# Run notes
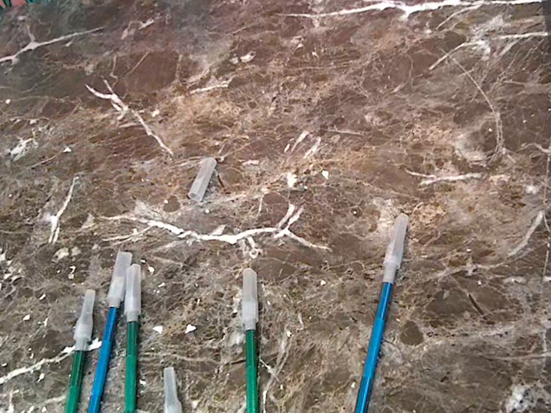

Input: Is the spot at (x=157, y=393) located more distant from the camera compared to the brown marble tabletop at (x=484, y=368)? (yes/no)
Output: yes
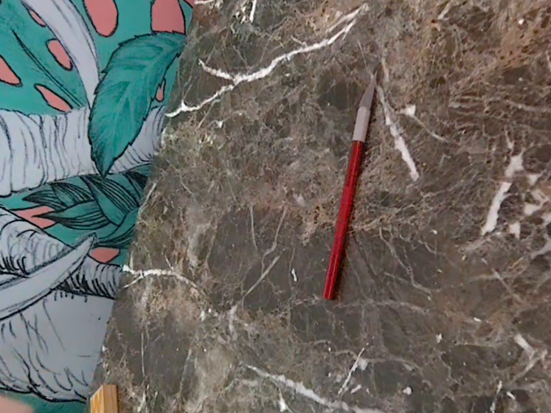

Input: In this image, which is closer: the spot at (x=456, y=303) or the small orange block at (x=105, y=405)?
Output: spot at (x=456, y=303)
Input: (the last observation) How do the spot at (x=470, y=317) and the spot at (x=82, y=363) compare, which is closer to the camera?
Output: spot at (x=470, y=317)
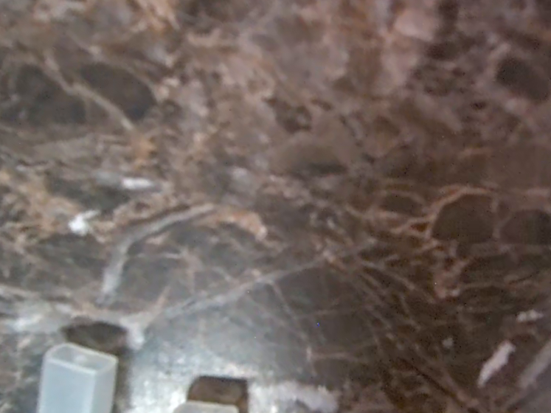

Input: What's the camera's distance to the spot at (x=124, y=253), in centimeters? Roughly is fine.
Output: 9
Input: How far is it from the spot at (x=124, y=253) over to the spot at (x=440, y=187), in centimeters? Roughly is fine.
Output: 5
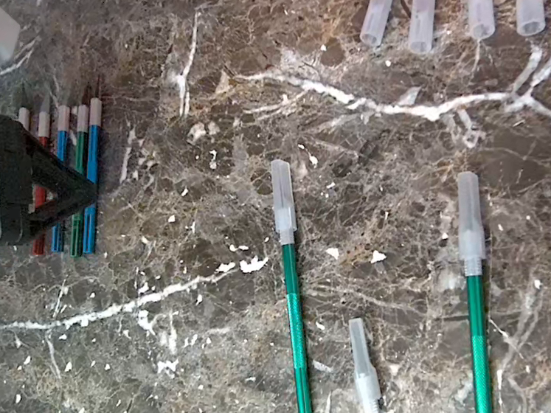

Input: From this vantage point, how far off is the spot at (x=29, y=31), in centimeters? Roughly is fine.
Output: 51
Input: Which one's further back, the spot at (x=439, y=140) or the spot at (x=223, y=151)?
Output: spot at (x=223, y=151)
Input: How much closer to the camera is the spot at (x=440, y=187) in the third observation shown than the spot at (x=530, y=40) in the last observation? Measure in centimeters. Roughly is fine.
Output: 16
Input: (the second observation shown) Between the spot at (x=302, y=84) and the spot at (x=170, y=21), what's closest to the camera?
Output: spot at (x=302, y=84)
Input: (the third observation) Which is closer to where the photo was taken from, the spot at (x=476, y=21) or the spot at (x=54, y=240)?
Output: spot at (x=476, y=21)
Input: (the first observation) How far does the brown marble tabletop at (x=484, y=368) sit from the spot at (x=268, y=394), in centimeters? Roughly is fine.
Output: 15
